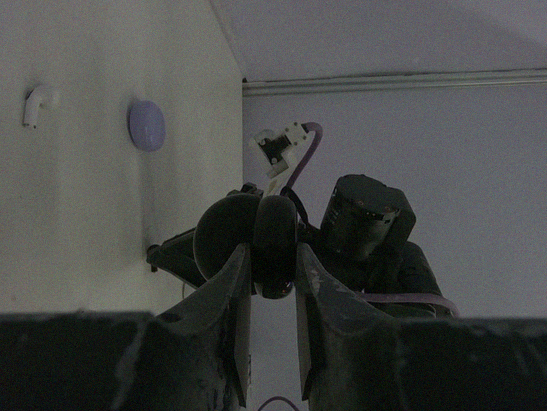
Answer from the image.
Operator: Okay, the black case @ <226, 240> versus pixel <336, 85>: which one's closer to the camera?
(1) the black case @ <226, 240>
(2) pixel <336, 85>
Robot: (1) the black case @ <226, 240>
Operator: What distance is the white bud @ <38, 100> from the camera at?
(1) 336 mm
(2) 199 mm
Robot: (2) 199 mm
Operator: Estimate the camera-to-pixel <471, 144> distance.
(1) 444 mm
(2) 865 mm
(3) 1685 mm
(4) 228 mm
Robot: (2) 865 mm
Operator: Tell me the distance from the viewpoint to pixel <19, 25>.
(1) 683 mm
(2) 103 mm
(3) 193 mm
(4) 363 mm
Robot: (3) 193 mm
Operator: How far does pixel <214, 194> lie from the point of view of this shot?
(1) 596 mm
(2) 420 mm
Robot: (1) 596 mm
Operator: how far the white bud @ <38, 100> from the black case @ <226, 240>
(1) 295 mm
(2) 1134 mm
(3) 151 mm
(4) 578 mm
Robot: (3) 151 mm
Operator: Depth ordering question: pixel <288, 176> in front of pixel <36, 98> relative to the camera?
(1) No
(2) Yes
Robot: (1) No
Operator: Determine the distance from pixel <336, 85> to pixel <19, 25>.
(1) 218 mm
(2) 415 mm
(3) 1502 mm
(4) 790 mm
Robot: (4) 790 mm
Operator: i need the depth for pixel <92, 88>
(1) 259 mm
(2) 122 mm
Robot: (1) 259 mm
